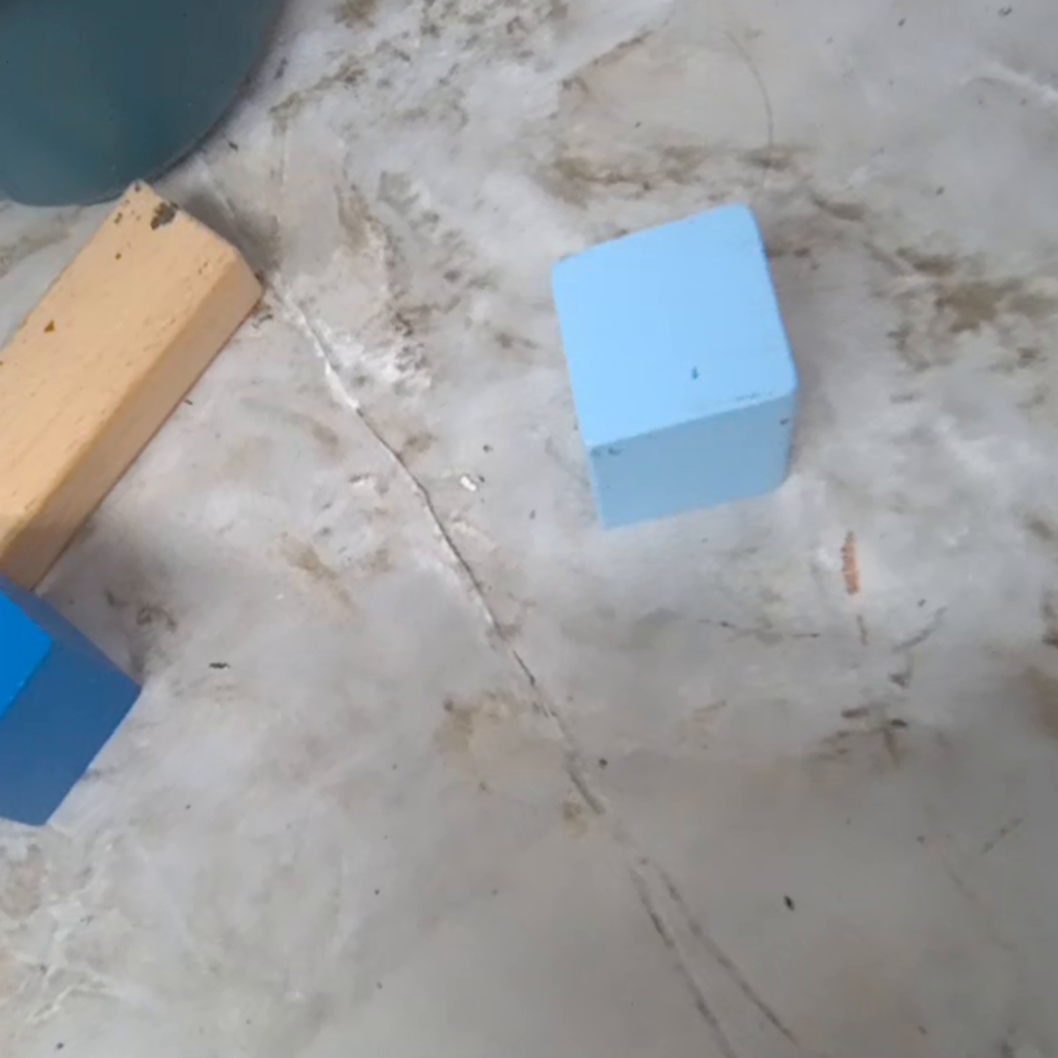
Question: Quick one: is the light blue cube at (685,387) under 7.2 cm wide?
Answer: yes

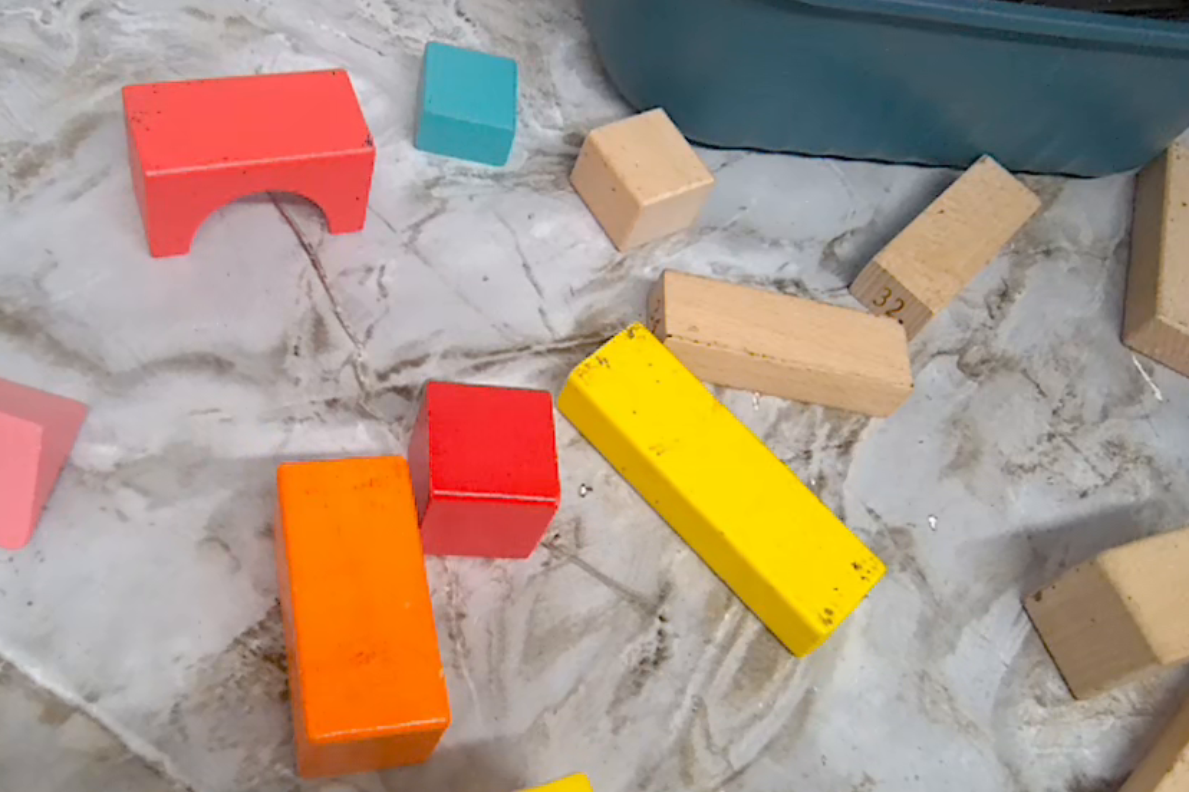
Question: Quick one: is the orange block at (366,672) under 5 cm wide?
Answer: yes

